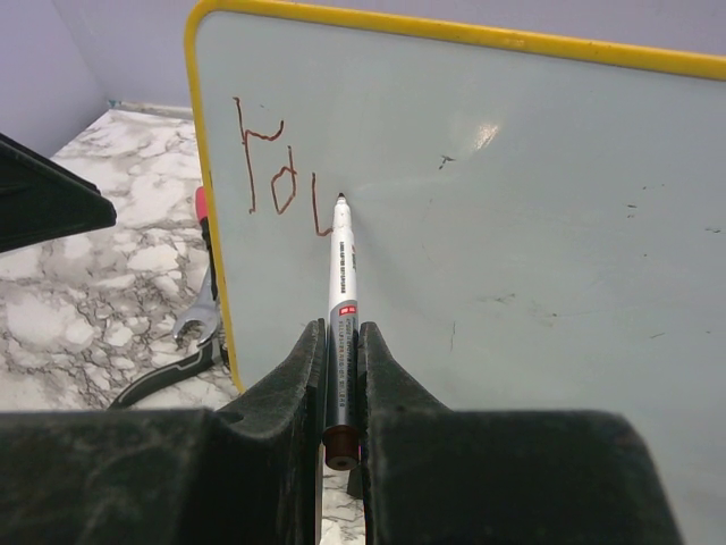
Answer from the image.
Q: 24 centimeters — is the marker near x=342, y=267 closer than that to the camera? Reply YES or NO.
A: YES
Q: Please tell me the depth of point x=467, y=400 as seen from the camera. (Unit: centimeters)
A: 24.4 centimeters
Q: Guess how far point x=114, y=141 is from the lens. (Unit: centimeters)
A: 63.3 centimeters
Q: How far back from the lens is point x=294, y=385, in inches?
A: 3.6 inches
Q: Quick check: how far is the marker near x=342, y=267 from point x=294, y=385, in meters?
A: 0.077 meters
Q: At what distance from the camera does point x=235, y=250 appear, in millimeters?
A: 268 millimeters
